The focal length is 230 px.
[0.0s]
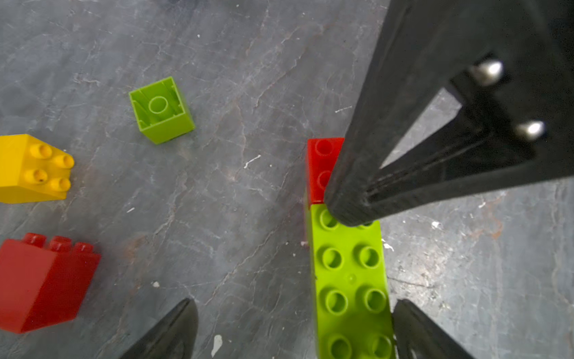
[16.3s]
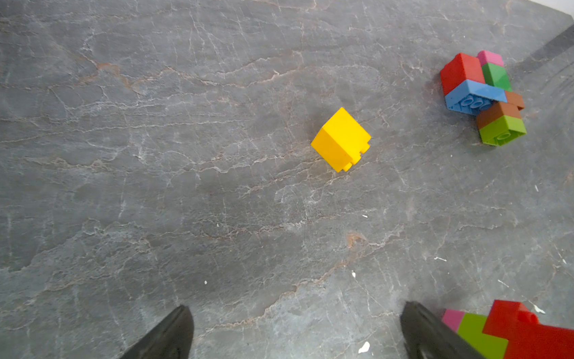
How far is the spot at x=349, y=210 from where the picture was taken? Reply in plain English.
The range from the camera to the spot at x=349, y=210 is 217 mm.
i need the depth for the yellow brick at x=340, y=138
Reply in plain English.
The camera is separated from the yellow brick at x=340, y=138 by 202 mm.
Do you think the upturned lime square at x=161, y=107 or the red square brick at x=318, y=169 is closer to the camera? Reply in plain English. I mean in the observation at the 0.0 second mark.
Between the upturned lime square at x=161, y=107 and the red square brick at x=318, y=169, the lens is nearest to the red square brick.
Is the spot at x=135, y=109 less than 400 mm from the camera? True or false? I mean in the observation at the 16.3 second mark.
true
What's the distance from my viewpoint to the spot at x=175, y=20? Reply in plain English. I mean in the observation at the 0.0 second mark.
The distance from the camera to the spot at x=175, y=20 is 217 mm.
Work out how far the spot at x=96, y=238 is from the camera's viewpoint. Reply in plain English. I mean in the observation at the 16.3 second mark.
The spot at x=96, y=238 appears at a camera distance of 162 mm.
